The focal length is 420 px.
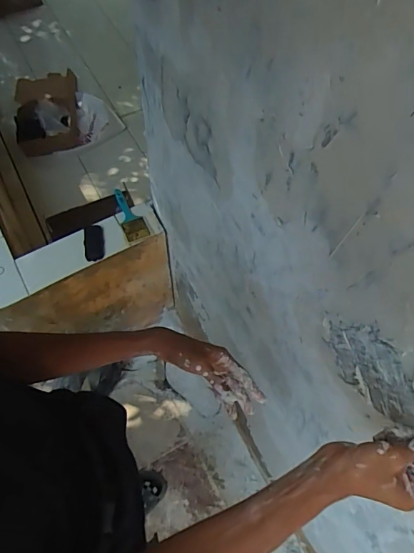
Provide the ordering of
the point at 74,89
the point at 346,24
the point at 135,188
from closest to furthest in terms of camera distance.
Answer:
the point at 346,24 → the point at 135,188 → the point at 74,89

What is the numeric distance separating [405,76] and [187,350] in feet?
1.246

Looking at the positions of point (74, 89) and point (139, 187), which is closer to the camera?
point (139, 187)

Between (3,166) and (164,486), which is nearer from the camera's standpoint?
(164,486)

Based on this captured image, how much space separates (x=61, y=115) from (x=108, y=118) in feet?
0.906

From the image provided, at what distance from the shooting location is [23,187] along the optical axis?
217.8 centimetres

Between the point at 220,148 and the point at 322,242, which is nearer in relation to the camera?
the point at 322,242

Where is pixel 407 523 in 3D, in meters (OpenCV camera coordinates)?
(0.302, 0.372, 0.634)

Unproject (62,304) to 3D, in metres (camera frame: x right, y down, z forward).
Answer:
(-0.430, 0.084, 1.250)

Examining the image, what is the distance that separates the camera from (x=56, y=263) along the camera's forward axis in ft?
3.895

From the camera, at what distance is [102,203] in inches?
66.01

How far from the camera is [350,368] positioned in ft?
1.937

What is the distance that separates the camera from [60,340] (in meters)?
0.541

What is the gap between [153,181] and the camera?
46.14 inches

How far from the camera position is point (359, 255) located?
1.505 feet

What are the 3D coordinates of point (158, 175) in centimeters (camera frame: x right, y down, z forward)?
(-12.5, -26.1, 108.6)

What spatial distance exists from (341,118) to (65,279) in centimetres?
94.5

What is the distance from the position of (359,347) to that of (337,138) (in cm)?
27.0

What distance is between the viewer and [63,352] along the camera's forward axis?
1.780 feet

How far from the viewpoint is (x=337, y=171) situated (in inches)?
17.18

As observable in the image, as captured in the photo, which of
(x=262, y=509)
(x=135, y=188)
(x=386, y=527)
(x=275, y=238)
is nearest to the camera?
(x=262, y=509)

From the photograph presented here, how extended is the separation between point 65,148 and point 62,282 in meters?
1.290

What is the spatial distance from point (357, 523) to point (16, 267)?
40.92 inches
